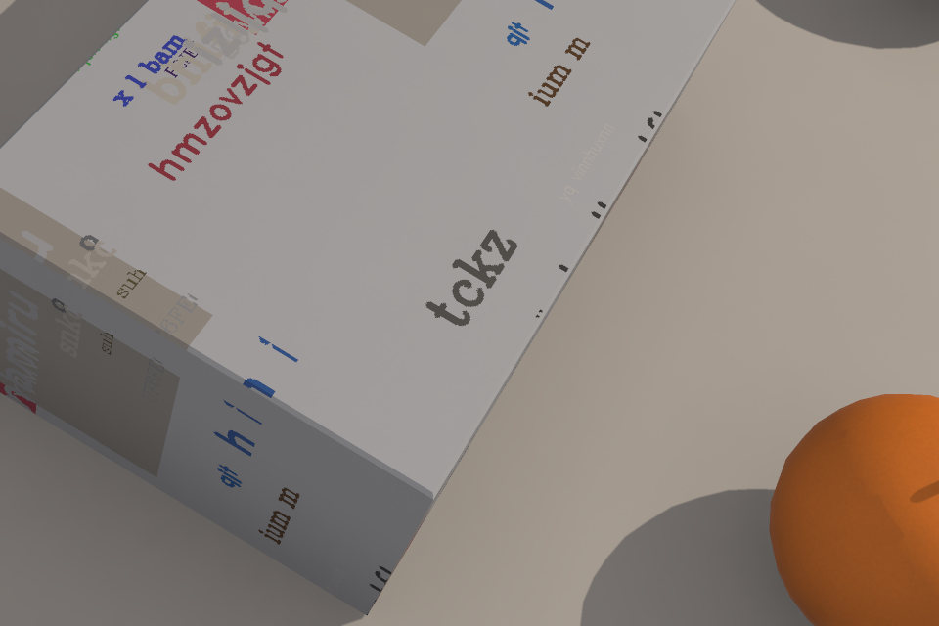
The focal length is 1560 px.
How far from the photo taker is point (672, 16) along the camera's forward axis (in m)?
0.379

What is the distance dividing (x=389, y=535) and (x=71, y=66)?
0.536 ft

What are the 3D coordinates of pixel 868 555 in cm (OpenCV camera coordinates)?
(8.4, 5.1, 32.9)

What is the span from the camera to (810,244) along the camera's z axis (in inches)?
17.07

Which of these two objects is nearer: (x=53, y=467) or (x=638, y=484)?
(x=53, y=467)

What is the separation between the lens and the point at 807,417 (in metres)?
0.401

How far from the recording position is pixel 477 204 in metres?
0.331

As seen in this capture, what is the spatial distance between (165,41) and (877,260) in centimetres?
21.2

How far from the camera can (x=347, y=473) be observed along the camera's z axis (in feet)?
0.981

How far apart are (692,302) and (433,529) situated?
0.101 meters

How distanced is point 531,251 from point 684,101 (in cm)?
14.0

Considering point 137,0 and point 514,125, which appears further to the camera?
point 137,0

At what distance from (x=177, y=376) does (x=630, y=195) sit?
165 millimetres

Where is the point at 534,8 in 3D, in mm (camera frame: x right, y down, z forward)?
(15, -72, 367)

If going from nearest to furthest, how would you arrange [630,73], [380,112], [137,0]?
[380,112]
[630,73]
[137,0]

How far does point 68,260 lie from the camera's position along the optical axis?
0.297 meters

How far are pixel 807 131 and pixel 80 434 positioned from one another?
23.2 centimetres

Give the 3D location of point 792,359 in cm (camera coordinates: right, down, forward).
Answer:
(8.5, 1.2, 41.0)

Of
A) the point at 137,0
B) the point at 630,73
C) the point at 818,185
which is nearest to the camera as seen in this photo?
the point at 630,73

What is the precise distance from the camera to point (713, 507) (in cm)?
37.9

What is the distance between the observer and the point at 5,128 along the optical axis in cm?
38.2

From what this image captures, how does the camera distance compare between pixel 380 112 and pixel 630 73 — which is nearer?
pixel 380 112

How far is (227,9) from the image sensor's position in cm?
34.1
